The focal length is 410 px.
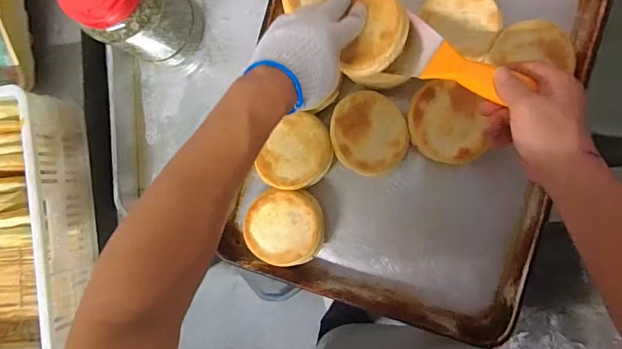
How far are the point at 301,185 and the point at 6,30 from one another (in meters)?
0.535

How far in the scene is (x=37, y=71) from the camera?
26.88 inches

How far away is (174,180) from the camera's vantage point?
326mm

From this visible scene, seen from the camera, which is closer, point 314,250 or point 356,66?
point 356,66

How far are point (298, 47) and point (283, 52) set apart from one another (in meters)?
0.016

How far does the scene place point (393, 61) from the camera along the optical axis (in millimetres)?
487

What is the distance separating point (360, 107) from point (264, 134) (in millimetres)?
200

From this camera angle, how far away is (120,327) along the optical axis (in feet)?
0.888

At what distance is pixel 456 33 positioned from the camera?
0.512 meters

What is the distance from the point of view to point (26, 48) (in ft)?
2.203

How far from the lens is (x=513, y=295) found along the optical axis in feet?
1.652

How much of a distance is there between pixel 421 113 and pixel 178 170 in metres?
0.314

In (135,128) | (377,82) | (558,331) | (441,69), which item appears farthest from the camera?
(558,331)

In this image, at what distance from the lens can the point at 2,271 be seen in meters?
0.712

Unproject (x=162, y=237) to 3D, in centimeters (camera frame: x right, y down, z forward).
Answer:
(-10.9, 4.7, 30.0)

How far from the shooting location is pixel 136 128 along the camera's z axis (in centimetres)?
69.6

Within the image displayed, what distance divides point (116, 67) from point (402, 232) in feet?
1.712

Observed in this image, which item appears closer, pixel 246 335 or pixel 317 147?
pixel 317 147

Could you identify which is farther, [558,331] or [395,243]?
[558,331]

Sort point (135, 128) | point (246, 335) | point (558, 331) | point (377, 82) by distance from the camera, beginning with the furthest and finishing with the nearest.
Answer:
point (246, 335) → point (558, 331) → point (135, 128) → point (377, 82)

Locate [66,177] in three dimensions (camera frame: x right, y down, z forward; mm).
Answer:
(-377, 5, 626)

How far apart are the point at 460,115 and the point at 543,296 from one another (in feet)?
3.462

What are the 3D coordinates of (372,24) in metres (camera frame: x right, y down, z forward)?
(0.073, -0.178, 0.482)
